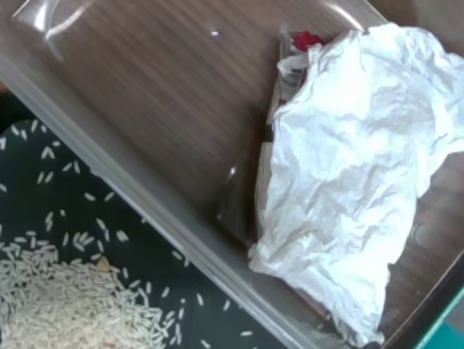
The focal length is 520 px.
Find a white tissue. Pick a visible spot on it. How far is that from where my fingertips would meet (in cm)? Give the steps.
Where the fingertips would meet: at (242, 325), depth ≈ 9.5 cm
White tissue: at (397, 104), depth ≈ 27.6 cm
Forward = object depth - fingertip depth = 27.6 - 9.5 = 18.1 cm
Right of the fingertips ≈ 8.1 cm
Down from the fingertips ≈ -5.3 cm
Straight-line distance = sqrt(forward^2 + right^2 + down^2) = sqrt(18.1^2 + 8.1^2 + (-5.3)^2) = 20.5 cm
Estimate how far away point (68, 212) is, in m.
0.286
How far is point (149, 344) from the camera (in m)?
0.287
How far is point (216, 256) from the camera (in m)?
0.208
